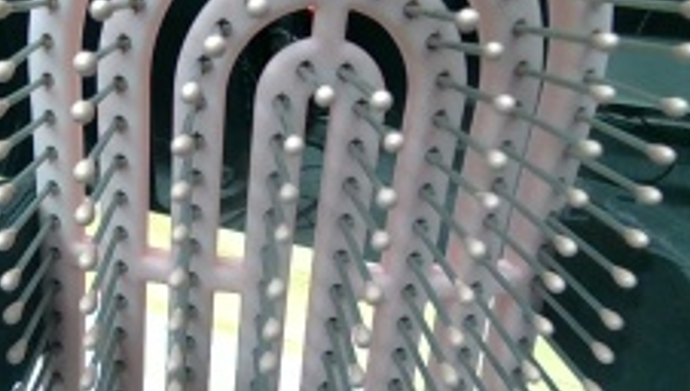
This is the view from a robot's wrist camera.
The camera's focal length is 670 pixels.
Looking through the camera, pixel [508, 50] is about 91 mm away.
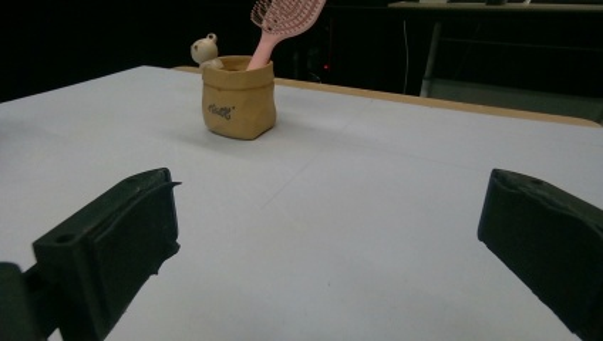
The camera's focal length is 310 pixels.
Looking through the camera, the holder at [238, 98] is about 317 mm away.
